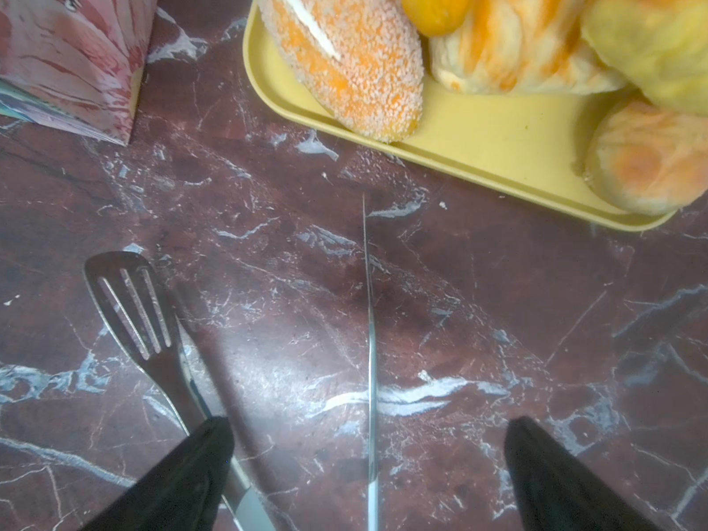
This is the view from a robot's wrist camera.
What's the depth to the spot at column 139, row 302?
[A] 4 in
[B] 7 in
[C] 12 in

[B]

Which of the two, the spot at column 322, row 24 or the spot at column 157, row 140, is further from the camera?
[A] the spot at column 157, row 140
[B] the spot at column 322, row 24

[A]

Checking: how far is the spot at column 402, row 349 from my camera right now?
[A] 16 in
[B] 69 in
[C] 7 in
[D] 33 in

[C]

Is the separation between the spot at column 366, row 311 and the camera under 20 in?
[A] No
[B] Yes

[B]

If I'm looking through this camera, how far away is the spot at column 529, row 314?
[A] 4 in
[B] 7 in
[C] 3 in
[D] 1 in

[B]

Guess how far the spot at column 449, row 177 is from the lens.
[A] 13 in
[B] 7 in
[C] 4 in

[B]

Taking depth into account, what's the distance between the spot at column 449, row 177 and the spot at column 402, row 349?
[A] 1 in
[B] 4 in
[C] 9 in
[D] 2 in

[B]

